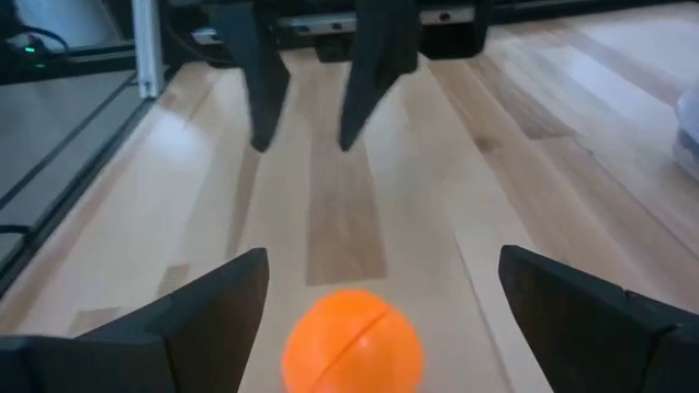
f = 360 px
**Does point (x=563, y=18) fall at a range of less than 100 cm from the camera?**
Yep.

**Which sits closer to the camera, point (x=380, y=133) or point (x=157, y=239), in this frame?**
point (x=157, y=239)

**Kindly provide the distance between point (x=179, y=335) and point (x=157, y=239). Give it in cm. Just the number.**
20.0

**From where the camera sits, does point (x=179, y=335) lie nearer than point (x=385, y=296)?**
Yep.

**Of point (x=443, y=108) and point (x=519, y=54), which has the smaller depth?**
point (x=443, y=108)

